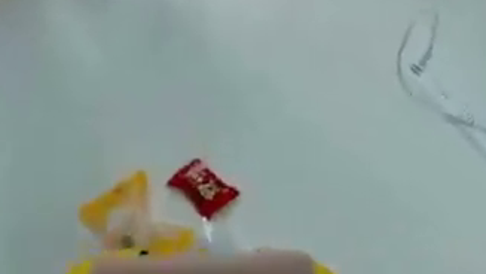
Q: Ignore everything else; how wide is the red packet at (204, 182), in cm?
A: 2.3cm
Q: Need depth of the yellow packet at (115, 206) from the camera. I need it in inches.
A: 7.2in
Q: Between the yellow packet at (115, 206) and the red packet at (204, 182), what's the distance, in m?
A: 0.059m
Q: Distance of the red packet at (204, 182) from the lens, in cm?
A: 20.0cm
